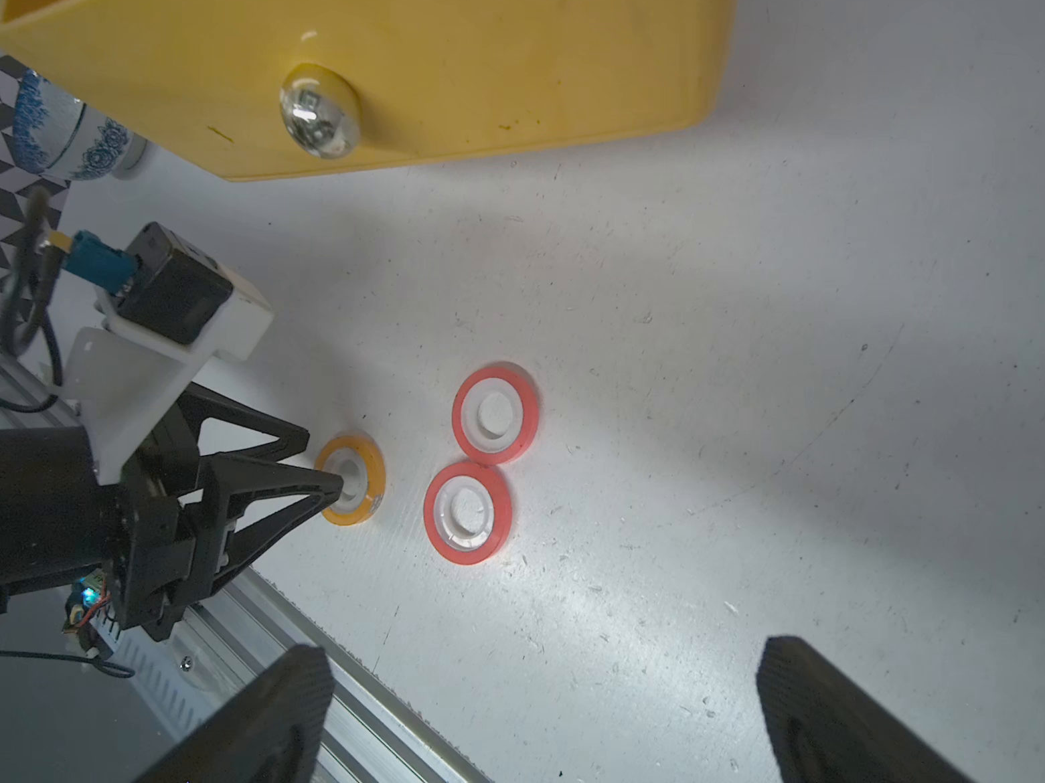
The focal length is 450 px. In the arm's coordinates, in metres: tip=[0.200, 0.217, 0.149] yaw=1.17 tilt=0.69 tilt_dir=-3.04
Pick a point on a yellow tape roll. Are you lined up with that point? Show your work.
Yellow tape roll: at (350, 452)
Where the gripper would land, going straight down: (623, 542)
Offset right in the picture ~ -0.169 m
Offset up in the picture ~ 0.042 m
Picture right, in the arm's axes = (cos(yaw), sin(yaw)) = (cos(1.17), sin(1.17)) = (0.390, 0.921)
Picture up, in the arm's axes = (-sin(yaw), cos(yaw)) = (-0.921, 0.390)
Move = offset right * picture right + offset up * picture up = -0.169 * (0.390, 0.921) + 0.042 * (-0.921, 0.390) = (-0.105, -0.139) m
Goal = tip + move = (0.200, 0.217) + (-0.105, -0.139) = (0.095, 0.078) m
Distance to move = sqrt((-0.105)**2 + (-0.139)**2) = 0.174 m
Lined up (within 0.02 m)? 0.174 >= 0.02, so no
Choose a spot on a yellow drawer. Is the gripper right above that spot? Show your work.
Yellow drawer: at (489, 67)
Where the gripper would land, going straight down: (623, 542)
Offset right in the picture ~ -0.013 m
Offset up in the picture ~ 0.135 m
Picture right, in the arm's axes = (cos(yaw), sin(yaw)) = (cos(1.17), sin(1.17)) = (0.390, 0.921)
Picture up, in the arm's axes = (-sin(yaw), cos(yaw)) = (-0.921, 0.390)
Move = offset right * picture right + offset up * picture up = -0.013 * (0.390, 0.921) + 0.135 * (-0.921, 0.390) = (-0.129, 0.041) m
Goal = tip + move = (0.200, 0.217) + (-0.129, 0.041) = (0.071, 0.258) m
Distance to move = sqrt((-0.129)**2 + 0.041**2) = 0.135 m
Lined up (within 0.02 m)? 0.135 >= 0.02, so no
